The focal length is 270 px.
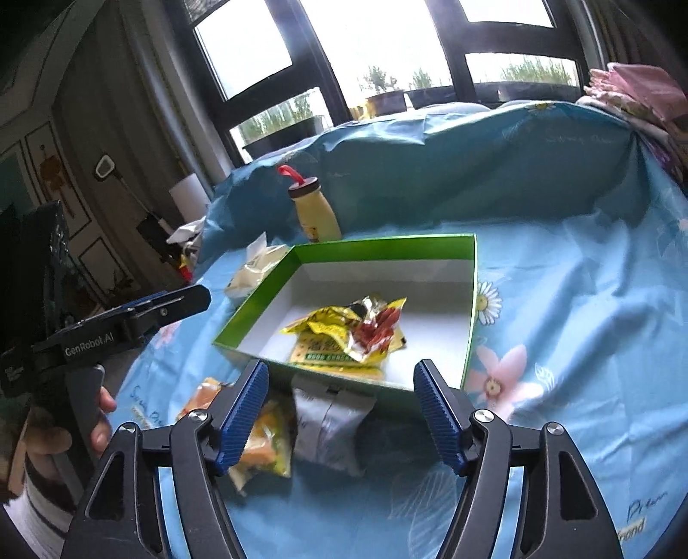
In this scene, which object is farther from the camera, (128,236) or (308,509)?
(128,236)

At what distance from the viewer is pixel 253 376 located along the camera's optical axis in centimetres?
10.2

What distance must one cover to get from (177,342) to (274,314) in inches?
9.49

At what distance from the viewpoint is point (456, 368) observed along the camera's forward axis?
0.236 metres

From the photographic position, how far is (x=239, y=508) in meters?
0.182

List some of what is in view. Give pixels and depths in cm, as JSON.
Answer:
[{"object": "yellow bear bottle", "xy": [316, 213], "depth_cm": 47.5}, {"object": "white packet", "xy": [331, 426], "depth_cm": 18.0}, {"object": "yellow soda cracker pack", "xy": [327, 340], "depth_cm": 29.0}, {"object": "green box", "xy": [387, 244], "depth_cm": 33.4}, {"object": "tissue pack", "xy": [258, 267], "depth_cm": 43.4}, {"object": "red snack packet", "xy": [379, 329], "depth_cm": 25.6}]

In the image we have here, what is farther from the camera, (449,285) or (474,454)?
(449,285)

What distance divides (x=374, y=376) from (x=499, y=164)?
1.424ft

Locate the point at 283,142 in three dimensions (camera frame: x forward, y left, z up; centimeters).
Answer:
(120.6, 30.4, 79.7)

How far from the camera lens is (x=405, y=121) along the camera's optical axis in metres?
0.475

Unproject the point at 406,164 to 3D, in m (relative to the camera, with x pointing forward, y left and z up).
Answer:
(0.464, -0.127, 0.253)

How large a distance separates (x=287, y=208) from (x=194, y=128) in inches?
39.89

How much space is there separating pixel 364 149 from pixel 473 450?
55.8 centimetres

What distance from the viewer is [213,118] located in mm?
1103

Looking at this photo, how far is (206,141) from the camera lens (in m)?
1.104

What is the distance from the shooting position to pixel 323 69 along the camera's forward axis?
0.853m

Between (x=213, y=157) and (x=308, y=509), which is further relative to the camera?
(x=213, y=157)

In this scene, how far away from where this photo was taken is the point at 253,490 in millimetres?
197
